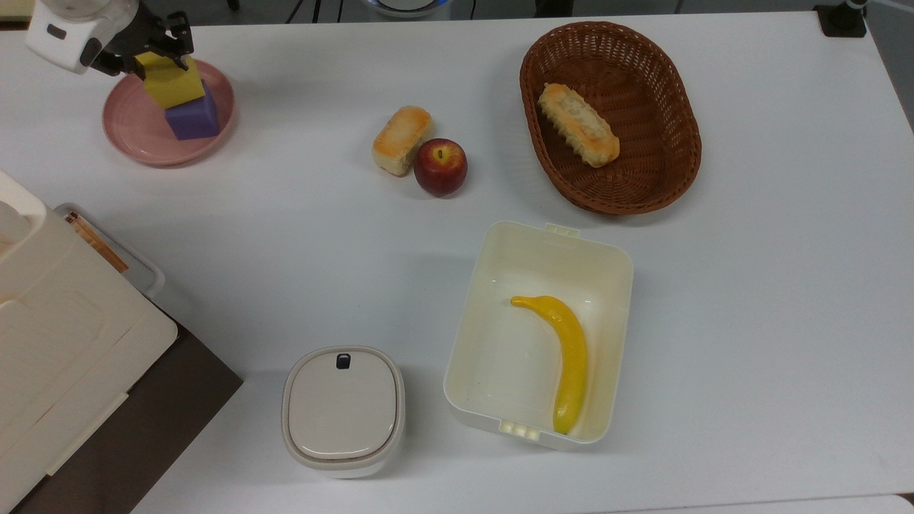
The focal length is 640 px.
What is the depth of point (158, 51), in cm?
81.0
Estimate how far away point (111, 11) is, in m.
0.672
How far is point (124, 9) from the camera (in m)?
0.688
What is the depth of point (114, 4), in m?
0.669
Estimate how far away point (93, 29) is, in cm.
66.9
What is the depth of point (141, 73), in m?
0.866
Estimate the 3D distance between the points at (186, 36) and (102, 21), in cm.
14.1
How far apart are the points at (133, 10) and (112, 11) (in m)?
0.033
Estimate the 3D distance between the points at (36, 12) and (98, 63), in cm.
13.4
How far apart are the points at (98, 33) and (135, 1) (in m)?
0.057
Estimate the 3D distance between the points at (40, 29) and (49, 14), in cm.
1.9
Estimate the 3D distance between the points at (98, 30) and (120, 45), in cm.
6.3
